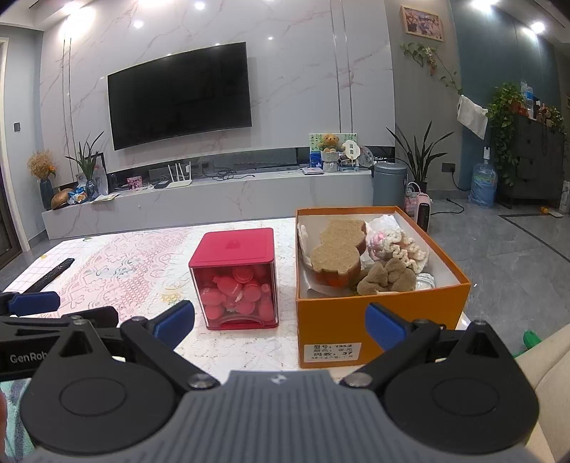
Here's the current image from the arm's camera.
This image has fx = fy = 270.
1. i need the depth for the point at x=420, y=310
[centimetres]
26.1 cm
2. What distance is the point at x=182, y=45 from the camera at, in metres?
1.588 m
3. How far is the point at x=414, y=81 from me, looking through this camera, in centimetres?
177.1 cm
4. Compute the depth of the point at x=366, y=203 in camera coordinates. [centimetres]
194.8 cm
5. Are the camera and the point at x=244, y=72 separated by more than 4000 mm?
no
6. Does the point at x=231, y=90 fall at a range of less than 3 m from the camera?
yes
